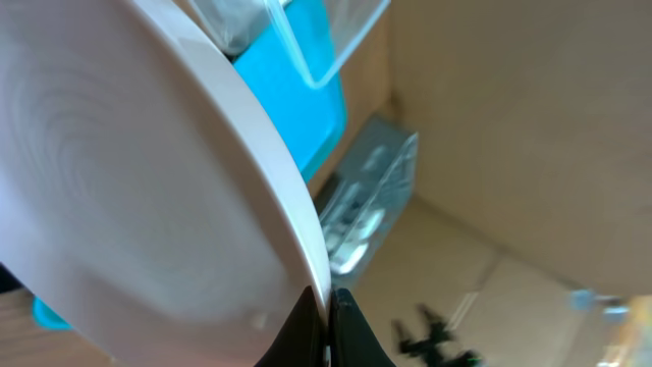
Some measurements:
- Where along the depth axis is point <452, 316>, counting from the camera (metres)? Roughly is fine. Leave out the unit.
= 1.15
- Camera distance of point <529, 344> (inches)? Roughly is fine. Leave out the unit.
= 43
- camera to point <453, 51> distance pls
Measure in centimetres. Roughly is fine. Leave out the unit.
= 54
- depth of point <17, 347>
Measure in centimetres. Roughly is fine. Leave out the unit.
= 28
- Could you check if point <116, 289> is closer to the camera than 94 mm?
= No
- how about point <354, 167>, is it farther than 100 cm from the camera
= No
